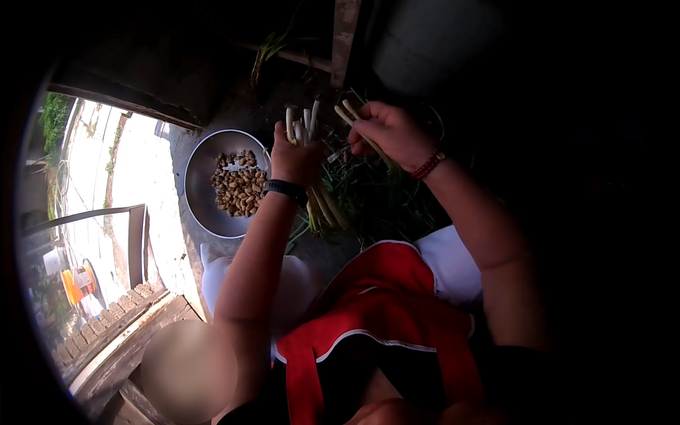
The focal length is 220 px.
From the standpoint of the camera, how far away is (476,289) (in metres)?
0.331

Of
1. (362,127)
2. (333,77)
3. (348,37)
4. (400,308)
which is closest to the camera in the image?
(400,308)

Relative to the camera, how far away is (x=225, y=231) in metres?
0.580

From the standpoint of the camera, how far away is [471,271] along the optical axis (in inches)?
13.16

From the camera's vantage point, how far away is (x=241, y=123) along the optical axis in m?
0.572

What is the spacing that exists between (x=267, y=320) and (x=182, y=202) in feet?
2.001

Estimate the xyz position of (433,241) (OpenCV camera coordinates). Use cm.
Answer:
(16.3, 5.2, 41.4)

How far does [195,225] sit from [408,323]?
2.403 feet

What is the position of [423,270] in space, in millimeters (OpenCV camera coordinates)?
(138, 106, 394)

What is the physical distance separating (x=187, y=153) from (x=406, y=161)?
0.735m

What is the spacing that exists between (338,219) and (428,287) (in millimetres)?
210

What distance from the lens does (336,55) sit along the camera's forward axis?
15.44 inches

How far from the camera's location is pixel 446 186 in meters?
0.258

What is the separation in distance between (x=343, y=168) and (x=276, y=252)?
1.267 feet

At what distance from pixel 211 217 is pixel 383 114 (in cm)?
58.3

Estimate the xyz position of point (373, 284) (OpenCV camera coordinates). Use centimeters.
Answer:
(4.5, 14.3, 43.4)

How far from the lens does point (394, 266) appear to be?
44.5 centimetres

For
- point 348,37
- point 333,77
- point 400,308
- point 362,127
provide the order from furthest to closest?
point 333,77 > point 348,37 > point 362,127 > point 400,308

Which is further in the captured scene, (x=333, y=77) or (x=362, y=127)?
(x=333, y=77)

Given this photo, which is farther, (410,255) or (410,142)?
(410,255)

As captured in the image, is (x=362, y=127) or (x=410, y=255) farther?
(x=410, y=255)

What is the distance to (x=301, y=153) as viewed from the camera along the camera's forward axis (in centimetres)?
28.8

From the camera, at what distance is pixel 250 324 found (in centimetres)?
23.7
